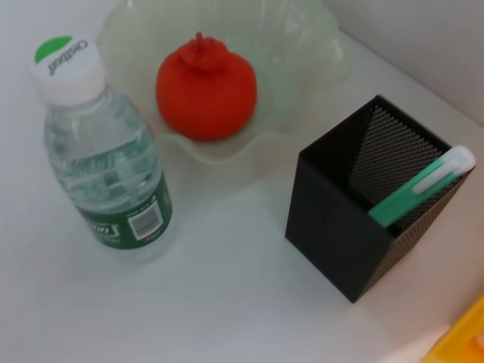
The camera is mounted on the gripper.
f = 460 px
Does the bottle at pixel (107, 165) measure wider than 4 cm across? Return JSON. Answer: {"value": true}
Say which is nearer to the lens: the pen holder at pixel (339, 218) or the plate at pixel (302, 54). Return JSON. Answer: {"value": "pen holder"}
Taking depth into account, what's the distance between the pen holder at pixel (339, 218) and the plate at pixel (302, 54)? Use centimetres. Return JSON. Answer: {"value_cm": 21.6}
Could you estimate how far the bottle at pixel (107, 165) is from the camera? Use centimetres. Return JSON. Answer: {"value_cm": 24.2}
